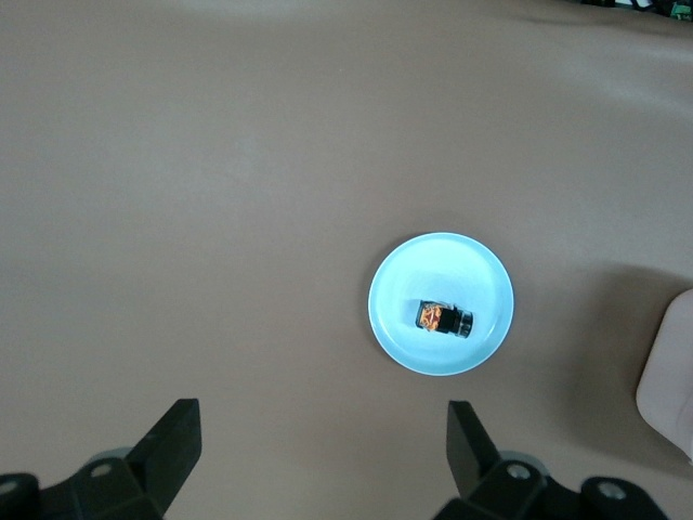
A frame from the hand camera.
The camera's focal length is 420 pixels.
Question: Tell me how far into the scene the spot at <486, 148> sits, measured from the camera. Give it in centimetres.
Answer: Estimated at 53.7 cm.

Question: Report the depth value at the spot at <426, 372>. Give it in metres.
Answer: Around 0.542 m.

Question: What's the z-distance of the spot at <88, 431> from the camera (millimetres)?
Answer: That's 579 mm.

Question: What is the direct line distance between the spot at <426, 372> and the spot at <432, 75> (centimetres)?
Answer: It comes to 38.0 cm.

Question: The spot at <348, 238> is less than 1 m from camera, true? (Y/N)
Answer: Y.

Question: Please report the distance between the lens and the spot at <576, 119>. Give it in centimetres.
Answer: Roughly 53.2 cm from the viewpoint.

